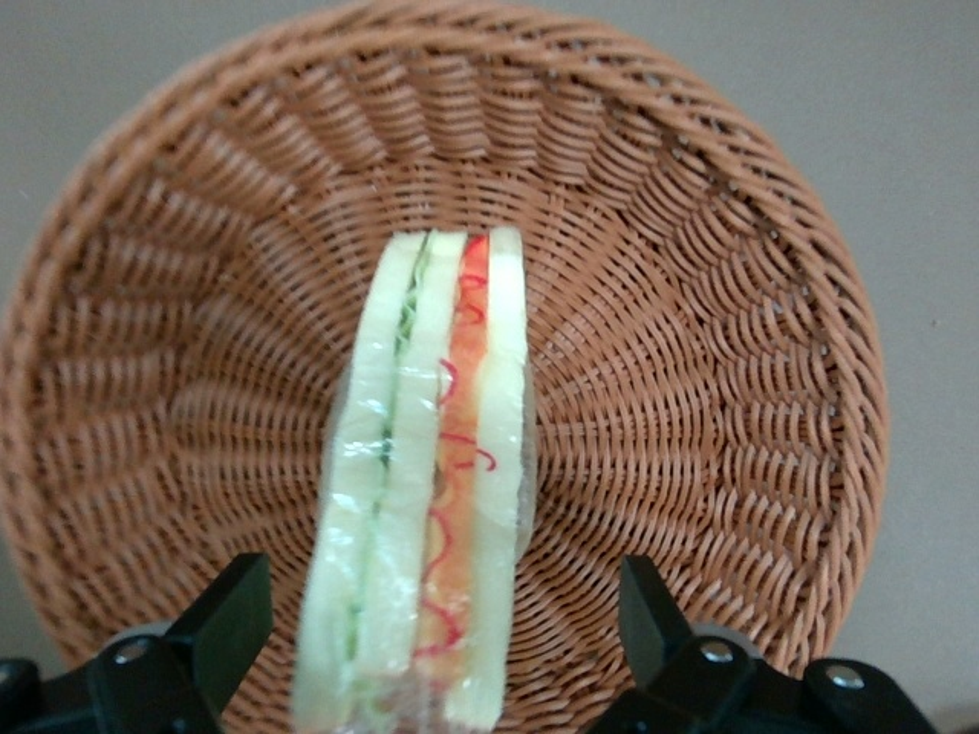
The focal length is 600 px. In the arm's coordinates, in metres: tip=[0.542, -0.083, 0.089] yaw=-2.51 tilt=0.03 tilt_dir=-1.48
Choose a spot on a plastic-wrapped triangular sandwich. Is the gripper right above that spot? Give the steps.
Plastic-wrapped triangular sandwich: at (421, 490)
Spot straight below the gripper: (449, 564)
Offset right in the image ≈ -0.005 m
Offset up in the image ≈ 0.029 m
Image right, in the arm's axes = (cos(yaw), sin(yaw)) = (cos(-2.51), sin(-2.51)) = (-0.807, -0.590)
Image up, in the arm's axes = (-sin(yaw), cos(yaw)) = (0.590, -0.807)
Move = offset right · image right + offset up · image up = -0.005 · (-0.807, -0.590) + 0.029 · (0.590, -0.807) = (0.021, -0.020) m
Goal = tip + move = (0.542, -0.083) + (0.021, -0.020) = (0.563, -0.103) m
Distance to move = √(0.021² + (-0.020)²) = 0.029 m
Lined up (within 0.02 m)? 0.029 ≥ 0.02, so no
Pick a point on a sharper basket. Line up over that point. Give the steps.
Sharper basket: at (704, 306)
Spot straight below the gripper: (449, 564)
Offset right in the image ≈ 0.094 m
Offset up in the image ≈ 0.069 m
Image right, in the arm's axes = (cos(yaw), sin(yaw)) = (cos(-2.51), sin(-2.51)) = (-0.807, -0.590)
Image up, in the arm's axes = (-sin(yaw), cos(yaw)) = (0.590, -0.807)
Move = offset right · image right + offset up · image up = 0.094 · (-0.807, -0.590) + 0.069 · (0.590, -0.807) = (-0.035, -0.111) m
Goal = tip + move = (0.542, -0.083) + (-0.035, -0.111) = (0.507, -0.194) m
Distance to move = √((-0.035)² + (-0.111)²) = 0.116 m
Lined up already (within 0.02 m)? 0.116 ≥ 0.02, so no
